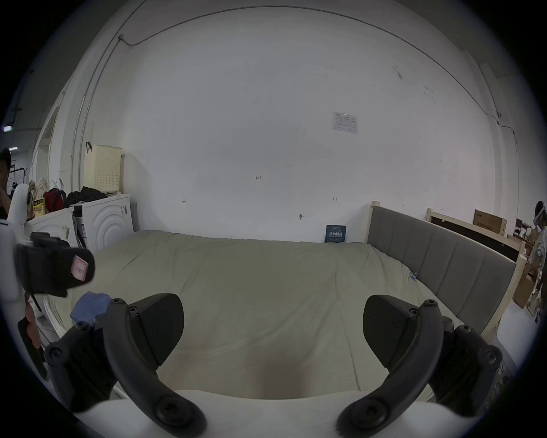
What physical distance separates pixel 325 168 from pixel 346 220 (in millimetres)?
463

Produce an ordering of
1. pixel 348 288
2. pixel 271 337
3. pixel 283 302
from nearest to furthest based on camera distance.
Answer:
pixel 271 337, pixel 283 302, pixel 348 288

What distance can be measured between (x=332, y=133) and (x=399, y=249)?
0.975 m

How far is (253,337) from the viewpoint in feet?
1.283

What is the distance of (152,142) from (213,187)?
821mm

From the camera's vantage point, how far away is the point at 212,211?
4.141 ft

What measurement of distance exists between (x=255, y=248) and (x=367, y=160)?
112.3cm

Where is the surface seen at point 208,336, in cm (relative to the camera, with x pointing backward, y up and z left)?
(-37.3, -34.6, 19.5)

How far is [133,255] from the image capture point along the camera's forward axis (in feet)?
2.421

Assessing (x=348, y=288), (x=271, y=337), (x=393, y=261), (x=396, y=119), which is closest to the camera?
(x=271, y=337)

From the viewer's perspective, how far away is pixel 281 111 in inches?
42.76

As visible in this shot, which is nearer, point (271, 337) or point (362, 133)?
point (271, 337)

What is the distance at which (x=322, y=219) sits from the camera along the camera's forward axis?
1.261 m

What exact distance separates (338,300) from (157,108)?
2042mm

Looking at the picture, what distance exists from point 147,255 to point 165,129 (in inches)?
44.21

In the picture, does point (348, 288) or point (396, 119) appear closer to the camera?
point (348, 288)

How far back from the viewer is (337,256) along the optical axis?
3.053 feet

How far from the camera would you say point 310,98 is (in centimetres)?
105.0

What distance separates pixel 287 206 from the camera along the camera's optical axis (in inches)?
49.00

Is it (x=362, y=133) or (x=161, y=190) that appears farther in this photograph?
(x=161, y=190)

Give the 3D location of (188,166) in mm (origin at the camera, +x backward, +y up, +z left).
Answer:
(-1189, 440, 717)

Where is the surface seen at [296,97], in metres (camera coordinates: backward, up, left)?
(-1.052, 0.977, -0.181)

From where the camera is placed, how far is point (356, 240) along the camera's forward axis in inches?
50.75
